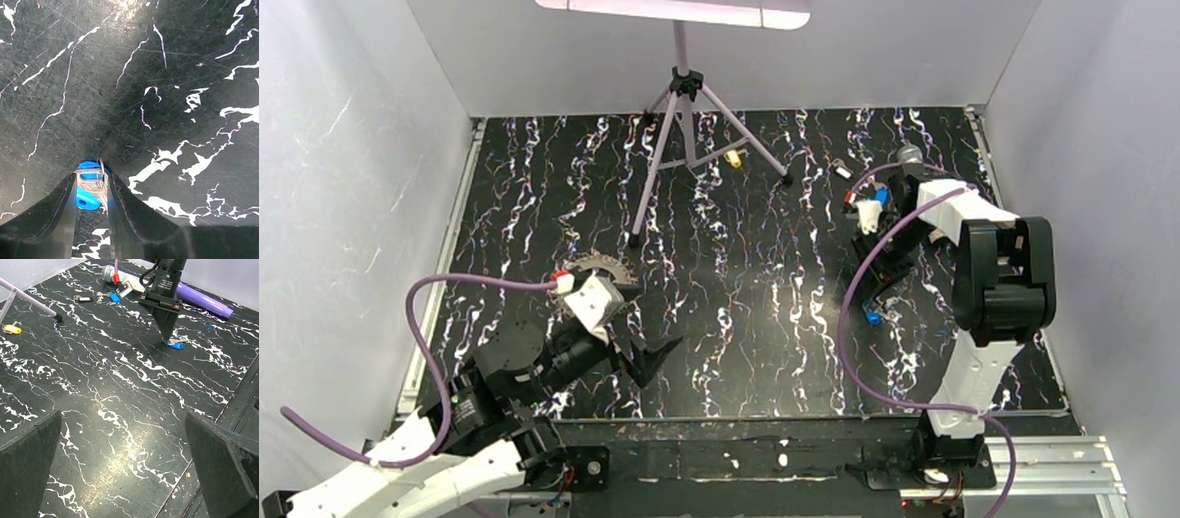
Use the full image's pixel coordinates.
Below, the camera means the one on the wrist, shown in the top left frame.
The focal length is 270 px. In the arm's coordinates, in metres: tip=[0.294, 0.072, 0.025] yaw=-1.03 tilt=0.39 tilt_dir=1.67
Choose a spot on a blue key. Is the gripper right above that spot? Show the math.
Blue key: pixel (88, 197)
Going straight down, the gripper lands at: (98, 166)
Gap right in the picture ~ -0.007 m
Gap up in the picture ~ -0.032 m
Picture right, in the arm's axes = (cos(yaw), sin(yaw)) = (cos(-1.03), sin(-1.03)) = (0.515, -0.857)
Picture up, in the arm's axes = (-sin(yaw), cos(yaw)) = (0.857, 0.515)
Move = gap right * picture right + gap up * picture up = -0.007 * (0.515, -0.857) + (-0.032) * (0.857, 0.515) = (-0.031, -0.010) m
Goal = tip + move = (0.294, 0.072) + (-0.031, -0.010) = (0.263, 0.062) m
Length of the move = sqrt((-0.031)**2 + (-0.010)**2) = 0.033 m
Lined up (within 0.02 m)? 0.033 >= 0.02, so no
